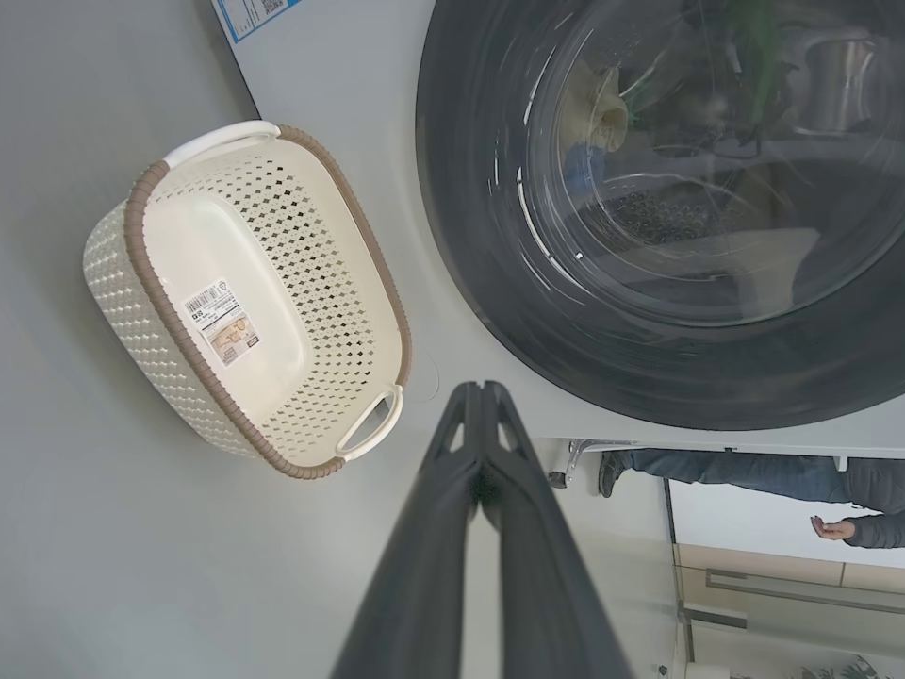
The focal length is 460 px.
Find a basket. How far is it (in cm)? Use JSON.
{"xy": [238, 276], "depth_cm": 51.1}
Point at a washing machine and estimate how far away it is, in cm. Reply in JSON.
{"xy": [724, 201], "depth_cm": 42.3}
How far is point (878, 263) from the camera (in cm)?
35.3
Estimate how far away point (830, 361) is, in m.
0.376
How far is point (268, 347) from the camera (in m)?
0.538
